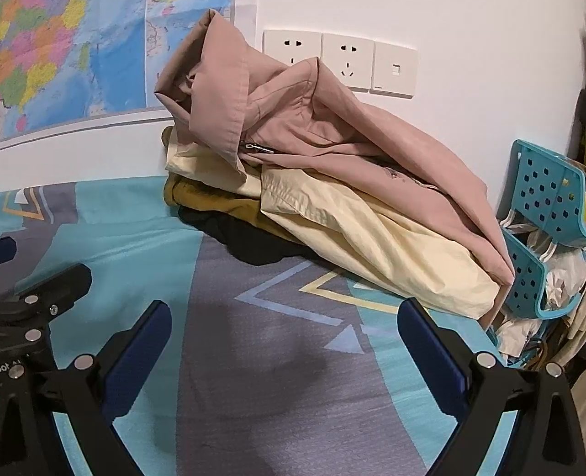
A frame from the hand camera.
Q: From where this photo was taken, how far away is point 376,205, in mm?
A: 301 millimeters.
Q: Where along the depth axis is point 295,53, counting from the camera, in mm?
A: 348 millimeters.
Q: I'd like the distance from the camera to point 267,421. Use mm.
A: 174 millimeters.
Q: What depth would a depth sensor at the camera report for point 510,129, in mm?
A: 462 millimeters.
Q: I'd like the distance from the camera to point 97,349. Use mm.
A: 211 millimeters.
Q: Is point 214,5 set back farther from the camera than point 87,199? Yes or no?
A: No.
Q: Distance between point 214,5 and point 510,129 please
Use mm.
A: 637 millimeters.
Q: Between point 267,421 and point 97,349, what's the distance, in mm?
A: 178 millimeters.
